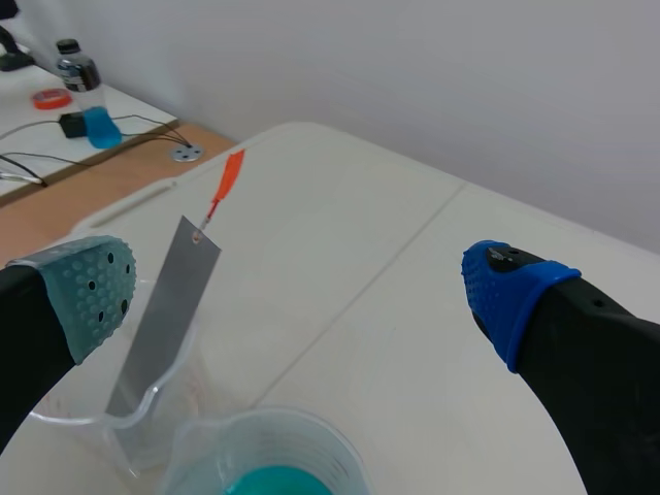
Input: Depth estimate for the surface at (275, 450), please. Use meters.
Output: 0.215 meters.
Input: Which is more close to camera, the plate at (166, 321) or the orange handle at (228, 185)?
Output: The plate.
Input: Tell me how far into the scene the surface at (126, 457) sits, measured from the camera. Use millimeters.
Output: 250 millimeters.
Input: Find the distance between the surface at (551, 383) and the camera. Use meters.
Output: 0.082 meters.
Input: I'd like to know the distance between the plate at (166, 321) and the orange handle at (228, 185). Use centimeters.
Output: 26.3 centimeters.
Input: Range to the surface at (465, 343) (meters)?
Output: 0.323 meters.
